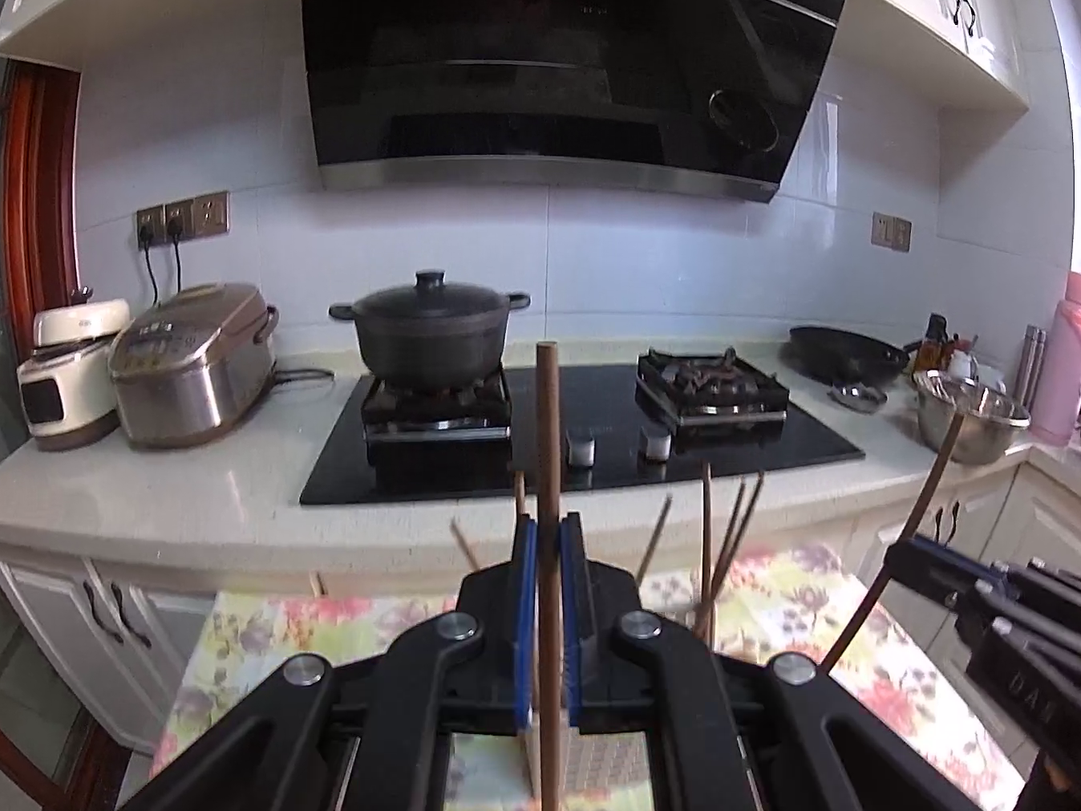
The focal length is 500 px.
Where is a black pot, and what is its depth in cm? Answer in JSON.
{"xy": [428, 334], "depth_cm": 62.5}
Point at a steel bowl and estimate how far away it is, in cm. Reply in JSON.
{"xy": [972, 399], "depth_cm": 61.1}
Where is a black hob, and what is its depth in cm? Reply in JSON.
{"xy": [601, 403], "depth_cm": 82.3}
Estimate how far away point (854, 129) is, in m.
0.961
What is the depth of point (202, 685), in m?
0.360
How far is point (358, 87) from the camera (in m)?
0.633
